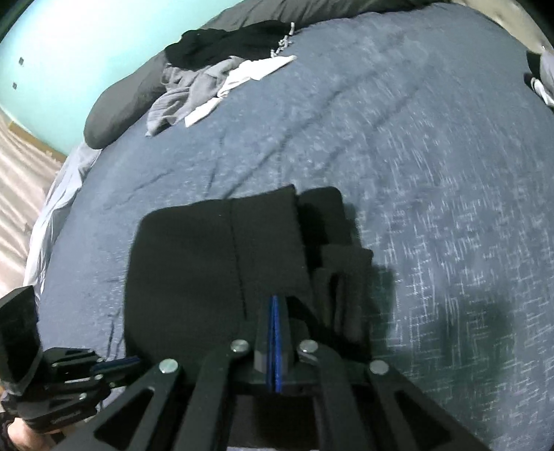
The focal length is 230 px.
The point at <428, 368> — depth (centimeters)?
The camera is 10.3 cm from the point at <428, 368>.
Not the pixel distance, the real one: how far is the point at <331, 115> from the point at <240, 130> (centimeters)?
I'd say 14.8 cm.
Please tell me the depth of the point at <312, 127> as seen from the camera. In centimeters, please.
Somewhere near 27.1 cm.
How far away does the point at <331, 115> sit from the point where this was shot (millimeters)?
The point at <331, 115> sits about 269 mm away.
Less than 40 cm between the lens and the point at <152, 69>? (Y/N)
N
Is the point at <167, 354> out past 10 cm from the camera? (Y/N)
Y
